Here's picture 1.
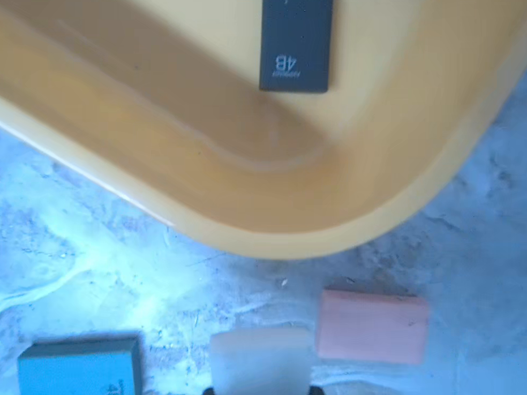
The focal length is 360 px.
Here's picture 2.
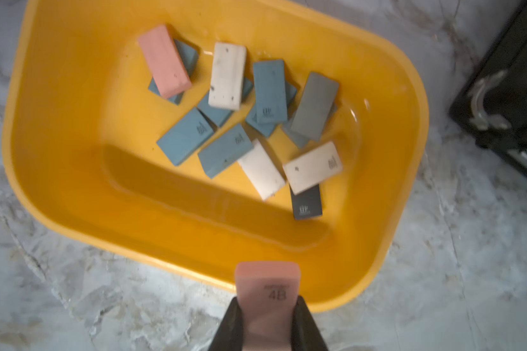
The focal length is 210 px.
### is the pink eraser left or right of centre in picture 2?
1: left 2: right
1

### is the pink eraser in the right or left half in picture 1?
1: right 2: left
1

